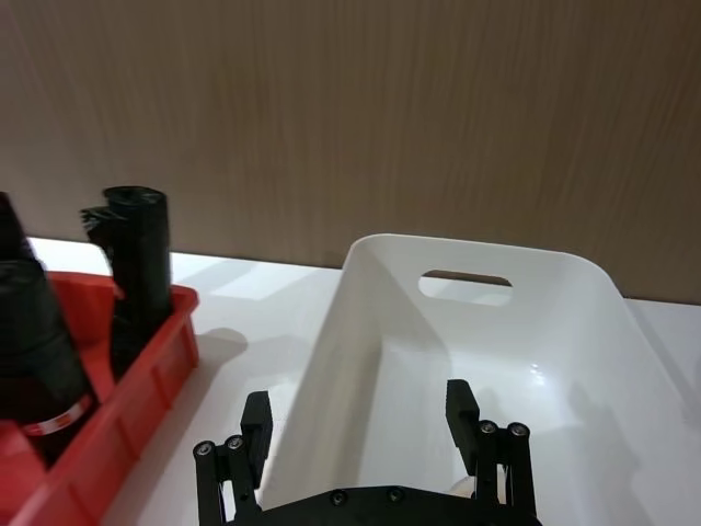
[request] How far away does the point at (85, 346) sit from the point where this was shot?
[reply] 40 cm
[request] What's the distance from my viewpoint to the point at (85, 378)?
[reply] 26 cm
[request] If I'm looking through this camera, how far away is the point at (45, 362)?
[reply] 23 cm
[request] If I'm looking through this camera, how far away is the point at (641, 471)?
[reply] 25 cm
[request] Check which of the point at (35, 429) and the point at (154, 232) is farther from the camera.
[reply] the point at (154, 232)
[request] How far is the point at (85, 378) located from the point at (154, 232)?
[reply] 10 cm
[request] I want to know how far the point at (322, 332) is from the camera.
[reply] 26 cm
